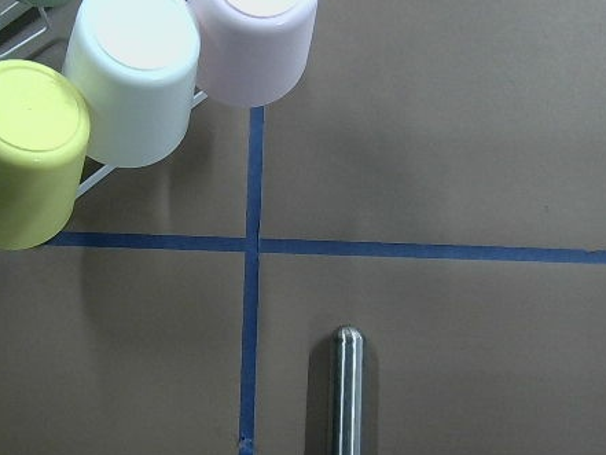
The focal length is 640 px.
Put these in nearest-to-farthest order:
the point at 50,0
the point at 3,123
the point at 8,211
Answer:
the point at 3,123 → the point at 8,211 → the point at 50,0

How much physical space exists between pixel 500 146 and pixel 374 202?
9.8 cm

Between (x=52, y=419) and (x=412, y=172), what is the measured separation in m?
0.30

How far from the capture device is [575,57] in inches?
18.92

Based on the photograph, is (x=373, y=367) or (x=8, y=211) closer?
(x=8, y=211)

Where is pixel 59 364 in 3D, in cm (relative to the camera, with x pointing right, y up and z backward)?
(-16.3, -9.2, -41.3)

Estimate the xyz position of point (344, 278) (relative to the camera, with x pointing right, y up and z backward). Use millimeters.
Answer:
(28, -35, -442)

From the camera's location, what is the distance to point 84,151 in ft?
0.99

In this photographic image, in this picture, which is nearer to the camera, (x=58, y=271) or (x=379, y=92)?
(x=58, y=271)

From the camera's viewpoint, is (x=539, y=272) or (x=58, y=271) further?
(x=539, y=272)

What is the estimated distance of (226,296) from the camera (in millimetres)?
432

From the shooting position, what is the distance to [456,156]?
462mm

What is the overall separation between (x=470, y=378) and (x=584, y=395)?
8.0cm

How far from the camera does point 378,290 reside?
44.3 cm

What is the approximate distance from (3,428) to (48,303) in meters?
0.09

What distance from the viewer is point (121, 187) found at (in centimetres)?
43.4

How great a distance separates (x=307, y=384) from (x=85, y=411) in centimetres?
15.0

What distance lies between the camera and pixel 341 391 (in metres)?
0.42

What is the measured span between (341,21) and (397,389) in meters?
0.26

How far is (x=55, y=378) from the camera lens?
41.2 cm

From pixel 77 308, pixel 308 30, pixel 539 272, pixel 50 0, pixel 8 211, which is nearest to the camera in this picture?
pixel 8 211

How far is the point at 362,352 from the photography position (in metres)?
0.42

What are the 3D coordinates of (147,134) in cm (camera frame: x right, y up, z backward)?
(-8.0, 4.8, -32.6)
